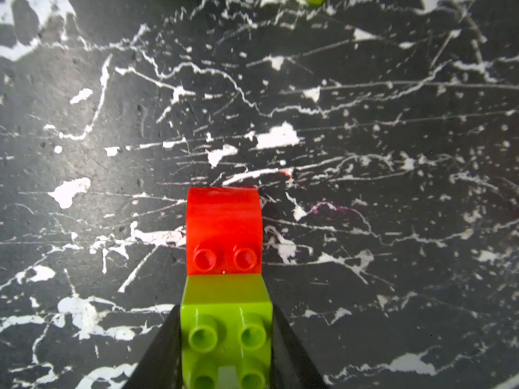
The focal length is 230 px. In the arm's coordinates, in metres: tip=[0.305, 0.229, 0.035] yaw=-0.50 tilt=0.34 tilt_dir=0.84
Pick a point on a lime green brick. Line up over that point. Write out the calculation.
Lime green brick: pixel (225, 333)
Going straight down, the gripper lands at: (227, 317)
Error right in the image ≈ -0.002 m
Error up in the image ≈ 0.007 m (measured in the arm's xy plane; from this camera angle, the point appears below the landing spot)
Image right, in the arm's axes = (cos(yaw), sin(yaw)) = (cos(-0.50), sin(-0.50)) = (0.878, -0.479)
Image up, in the arm's axes = (-sin(yaw), cos(yaw)) = (0.479, 0.878)
Move = error right * image right + error up * image up = -0.002 * (0.878, -0.479) + 0.007 * (0.479, 0.878) = (0.002, 0.007) m
New position = tip + move = (0.305, 0.229) + (0.002, 0.007) = (0.307, 0.236) m
Length of the move = sqrt(0.002^2 + 0.007^2) = 0.007 m
Already lined up (within 0.02 m)? 0.007 < 0.02, so yes
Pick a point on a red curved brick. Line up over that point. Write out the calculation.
Red curved brick: pixel (223, 226)
Going straight down, the gripper lands at: (227, 317)
Error right in the image ≈ -0.002 m
Error up in the image ≈ 0.035 m
Image right, in the arm's axes = (cos(yaw), sin(yaw)) = (cos(-0.50), sin(-0.50)) = (0.878, -0.479)
Image up, in the arm's axes = (-sin(yaw), cos(yaw)) = (0.479, 0.878)
Move = error right * image right + error up * image up = -0.002 * (0.878, -0.479) + 0.035 * (0.479, 0.878) = (0.015, 0.032) m
New position = tip + move = (0.305, 0.229) + (0.015, 0.032) = (0.320, 0.261) m
Length of the move = sqrt(0.015^2 + 0.032^2) = 0.035 m
Already lined up (within 0.02 m)? 0.035 >= 0.02, so no
